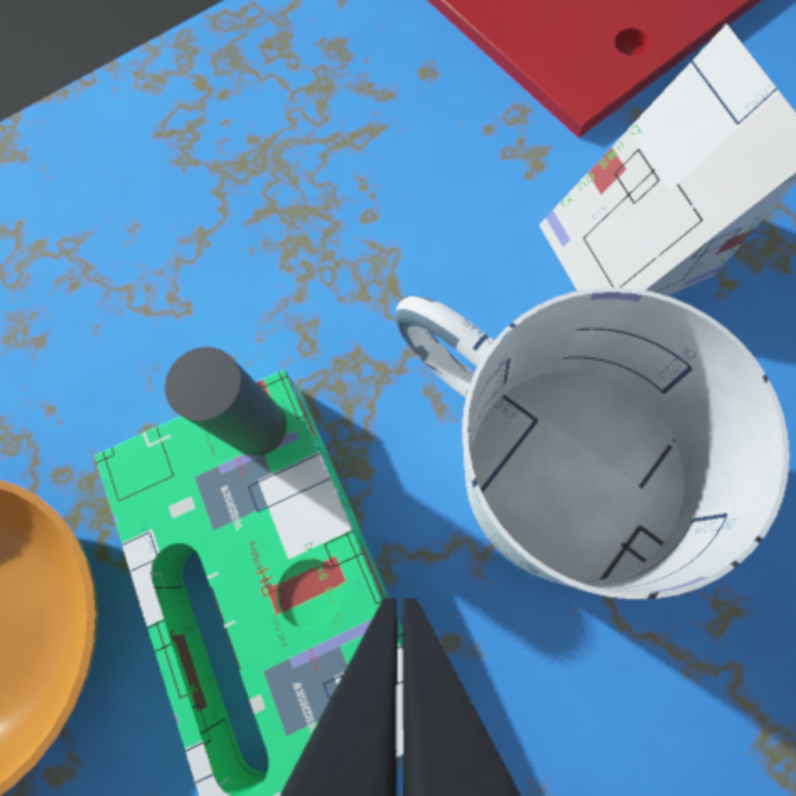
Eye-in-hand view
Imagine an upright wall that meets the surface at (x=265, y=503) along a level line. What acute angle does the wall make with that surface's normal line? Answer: About 0 deg
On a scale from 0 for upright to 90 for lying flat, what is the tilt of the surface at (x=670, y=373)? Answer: About 2 deg
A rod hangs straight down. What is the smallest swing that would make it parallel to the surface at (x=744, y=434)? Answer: About 2 deg
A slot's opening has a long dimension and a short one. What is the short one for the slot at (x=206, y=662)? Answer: About 0.7 inches
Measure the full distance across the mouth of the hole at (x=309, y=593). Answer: About 0.9 inches
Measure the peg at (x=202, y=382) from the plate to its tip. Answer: About 2.2 inches
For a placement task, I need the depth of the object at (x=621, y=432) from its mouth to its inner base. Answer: About 2.7 inches
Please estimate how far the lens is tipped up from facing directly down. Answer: About 17 deg
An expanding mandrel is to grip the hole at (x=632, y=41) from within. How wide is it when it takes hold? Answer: About 0.6 inches
